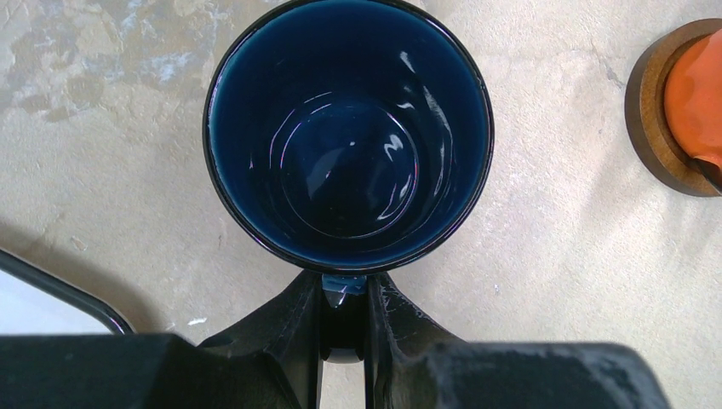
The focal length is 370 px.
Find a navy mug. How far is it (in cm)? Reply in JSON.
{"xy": [349, 123], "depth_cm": 16.1}
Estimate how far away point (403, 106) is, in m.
0.150
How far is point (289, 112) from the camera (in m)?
0.151
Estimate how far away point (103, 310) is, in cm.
17.3
